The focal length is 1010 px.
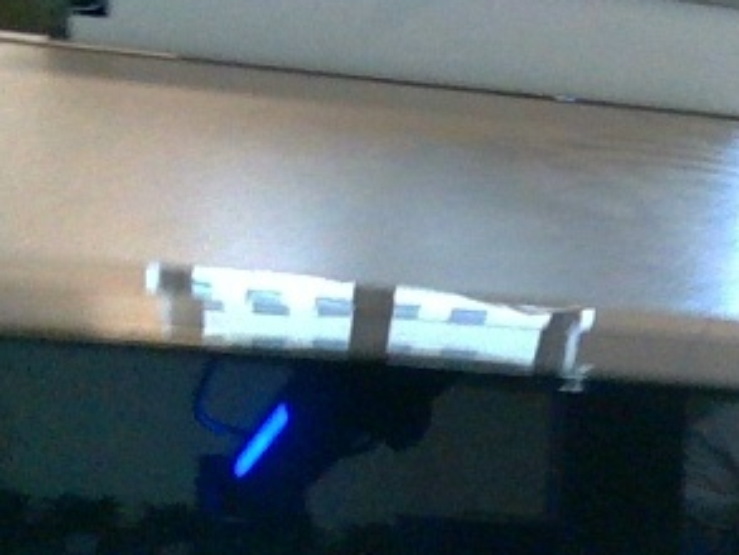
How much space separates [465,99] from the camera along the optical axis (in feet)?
1.973

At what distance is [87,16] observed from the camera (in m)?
0.680

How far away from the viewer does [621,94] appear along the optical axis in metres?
0.670

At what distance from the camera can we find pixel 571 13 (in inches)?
26.01

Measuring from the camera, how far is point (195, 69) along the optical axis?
23.53 inches

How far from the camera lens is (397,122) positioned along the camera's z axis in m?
0.505

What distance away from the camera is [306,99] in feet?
1.773

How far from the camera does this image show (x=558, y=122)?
559 mm
